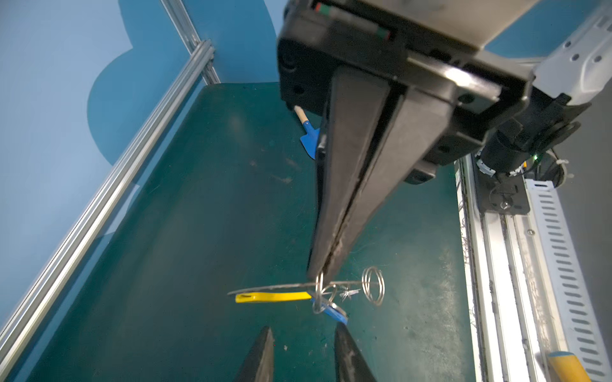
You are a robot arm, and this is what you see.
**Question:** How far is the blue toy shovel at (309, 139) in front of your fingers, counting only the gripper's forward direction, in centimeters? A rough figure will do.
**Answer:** around 44 centimeters

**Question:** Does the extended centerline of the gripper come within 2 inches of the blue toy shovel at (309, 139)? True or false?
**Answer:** true

